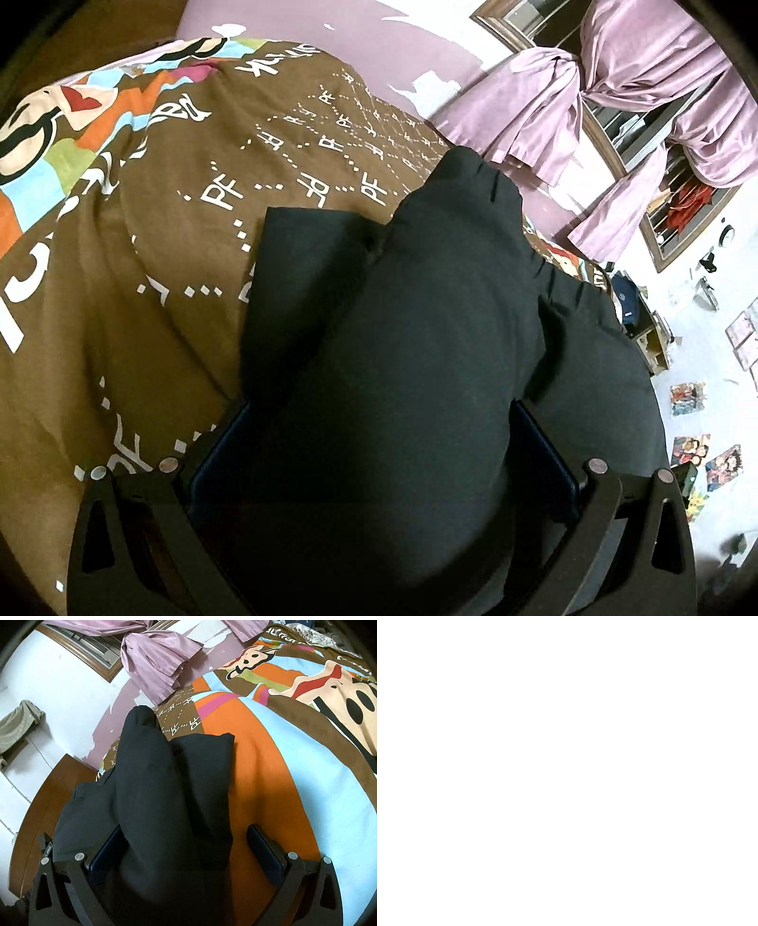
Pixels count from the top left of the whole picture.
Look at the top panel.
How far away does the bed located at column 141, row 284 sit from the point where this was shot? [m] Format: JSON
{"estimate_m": 0.106}
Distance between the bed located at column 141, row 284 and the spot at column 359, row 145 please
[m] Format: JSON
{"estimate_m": 0.282}
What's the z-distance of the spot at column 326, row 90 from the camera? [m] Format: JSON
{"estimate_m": 0.406}
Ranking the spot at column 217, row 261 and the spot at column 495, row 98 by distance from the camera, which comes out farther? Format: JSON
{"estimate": "spot at column 495, row 98"}
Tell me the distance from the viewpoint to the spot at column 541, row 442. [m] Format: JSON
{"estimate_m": 0.078}
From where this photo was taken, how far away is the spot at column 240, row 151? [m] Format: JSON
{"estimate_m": 0.196}
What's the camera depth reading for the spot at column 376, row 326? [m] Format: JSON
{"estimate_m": 0.086}
